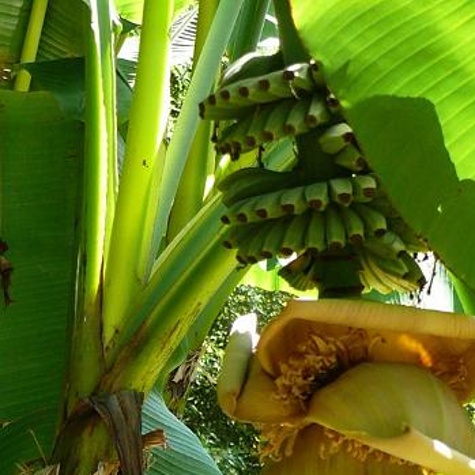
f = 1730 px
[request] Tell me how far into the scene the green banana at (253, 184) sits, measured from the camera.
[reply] around 1.62 m
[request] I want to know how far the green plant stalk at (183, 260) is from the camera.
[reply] around 2.02 m
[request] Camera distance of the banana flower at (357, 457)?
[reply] around 1.53 m
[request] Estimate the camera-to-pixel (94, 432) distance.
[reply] around 1.90 m
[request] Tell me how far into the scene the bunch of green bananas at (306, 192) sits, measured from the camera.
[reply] around 1.55 m
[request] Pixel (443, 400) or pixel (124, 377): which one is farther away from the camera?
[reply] pixel (124, 377)
